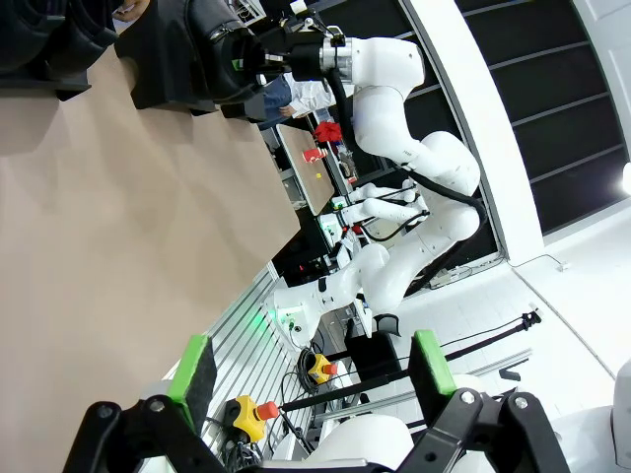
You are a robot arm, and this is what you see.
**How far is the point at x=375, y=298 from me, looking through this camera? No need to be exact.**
98 centimeters

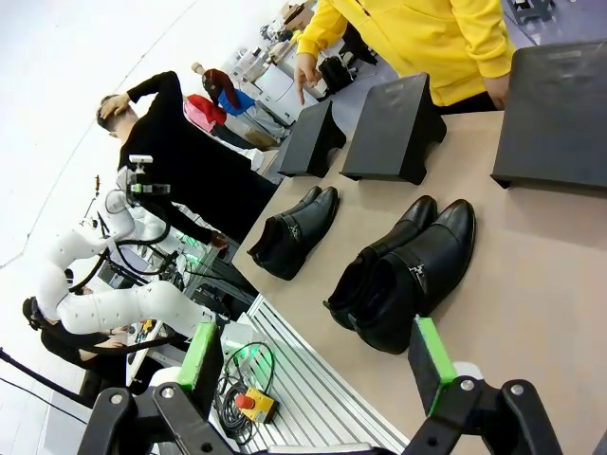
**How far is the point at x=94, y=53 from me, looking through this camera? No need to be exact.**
338 centimeters

